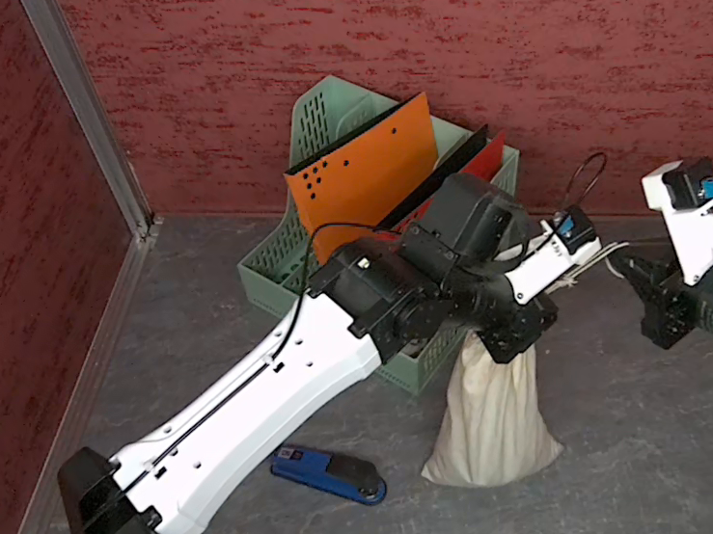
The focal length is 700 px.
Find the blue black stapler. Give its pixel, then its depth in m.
(357, 480), 0.924 m
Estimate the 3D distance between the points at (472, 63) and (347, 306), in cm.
64.8
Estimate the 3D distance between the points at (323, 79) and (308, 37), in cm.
6.6
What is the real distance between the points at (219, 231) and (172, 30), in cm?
35.1
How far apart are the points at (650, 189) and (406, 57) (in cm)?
57.7
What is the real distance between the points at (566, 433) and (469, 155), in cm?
40.9
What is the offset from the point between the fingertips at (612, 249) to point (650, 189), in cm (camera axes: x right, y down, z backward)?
0.7, -4.2, 9.5
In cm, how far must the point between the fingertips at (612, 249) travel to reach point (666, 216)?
10.7
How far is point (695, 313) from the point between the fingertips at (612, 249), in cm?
11.5
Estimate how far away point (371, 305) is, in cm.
48.5
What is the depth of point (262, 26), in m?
0.983
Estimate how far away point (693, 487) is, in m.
0.928
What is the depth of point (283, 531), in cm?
88.4
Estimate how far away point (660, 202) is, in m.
0.536
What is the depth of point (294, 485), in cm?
92.1
